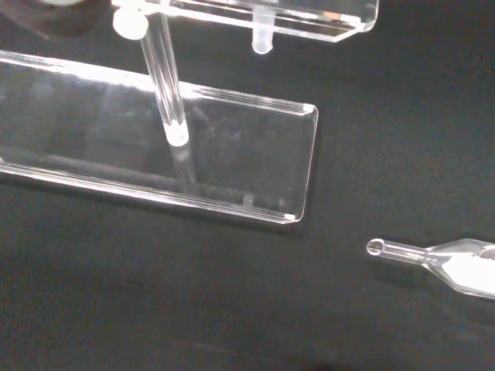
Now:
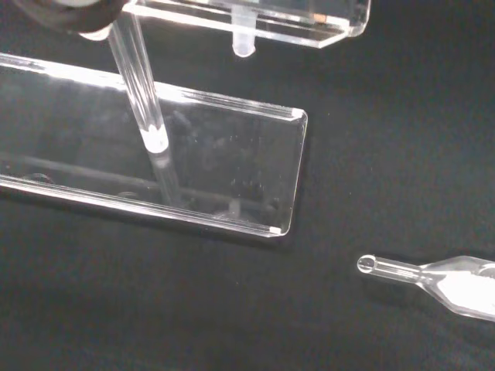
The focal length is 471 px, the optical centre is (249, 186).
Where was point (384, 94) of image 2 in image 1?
[390, 90]
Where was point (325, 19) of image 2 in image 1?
[339, 17]
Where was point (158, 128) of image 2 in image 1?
[180, 123]
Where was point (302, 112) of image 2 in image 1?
[312, 107]
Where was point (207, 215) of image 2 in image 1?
[226, 203]
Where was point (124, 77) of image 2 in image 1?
[152, 74]
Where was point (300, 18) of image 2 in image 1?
[317, 16]
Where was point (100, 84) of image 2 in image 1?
[125, 83]
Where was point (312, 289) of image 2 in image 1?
[324, 271]
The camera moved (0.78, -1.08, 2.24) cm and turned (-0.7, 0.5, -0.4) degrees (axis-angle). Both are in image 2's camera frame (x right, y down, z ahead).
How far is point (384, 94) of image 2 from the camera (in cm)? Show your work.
Match in image 1: (390, 90)
Lens distortion: small
With the camera's turn undone = (390, 90) rotated by (0.7, -0.5, 0.4) degrees = (387, 85)
Parallax in y = 85 - 94 = -9 px, too small to triangulate
Estimated depth ~ 35.4 cm
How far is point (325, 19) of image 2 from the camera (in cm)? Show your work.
Match in image 1: (339, 17)
Lens distortion: small
With the camera's turn undone = (339, 17) rotated by (0.7, -0.5, 0.4) degrees = (336, 11)
Parallax in x = 336 - 325 = 11 px
Pixels from centre = 336 - 249 = 87 px
Depth = (focal length * move right - pixels from centre * move ahead) / parallax = (471 * 0.78 - 87 * 2.24) / 11 = (367.38 - 194.88) / 11 = 172.5 / 11 = 15.7 cm
